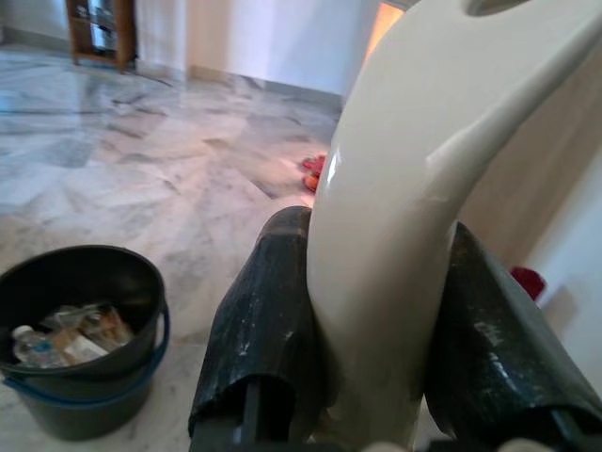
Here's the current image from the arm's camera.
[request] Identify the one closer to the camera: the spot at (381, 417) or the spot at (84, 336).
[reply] the spot at (381, 417)
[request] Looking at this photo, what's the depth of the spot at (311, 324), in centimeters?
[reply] about 5.9 cm
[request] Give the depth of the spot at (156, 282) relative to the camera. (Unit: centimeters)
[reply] about 71.8 cm
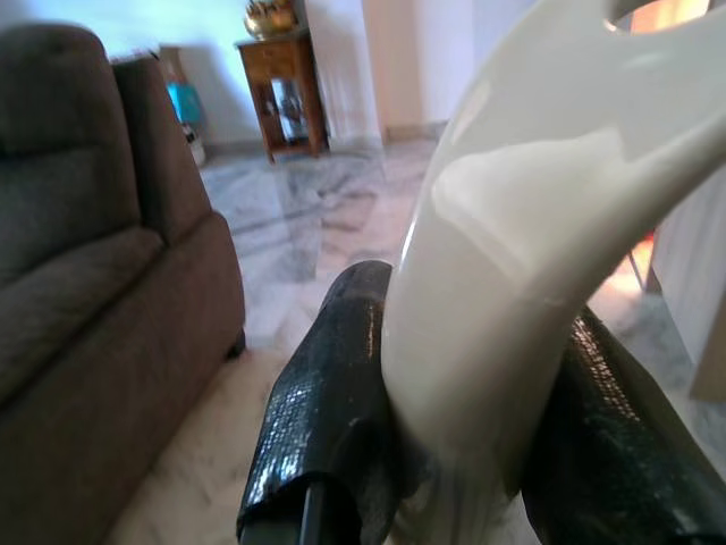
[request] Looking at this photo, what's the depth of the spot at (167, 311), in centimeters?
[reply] about 94.9 cm
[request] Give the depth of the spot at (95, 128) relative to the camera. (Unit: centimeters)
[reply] about 85.1 cm
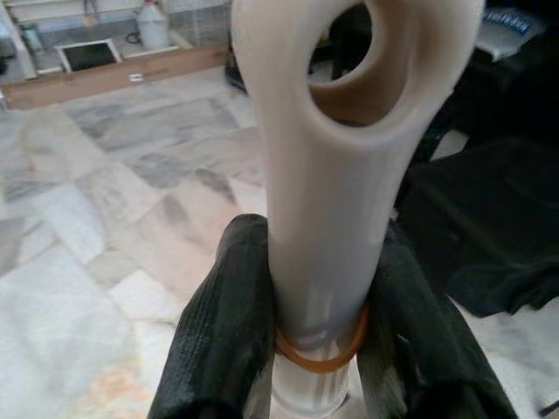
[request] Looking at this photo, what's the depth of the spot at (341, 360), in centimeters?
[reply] about 7.6 cm
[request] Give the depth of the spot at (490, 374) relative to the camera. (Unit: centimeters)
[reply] about 6.1 cm
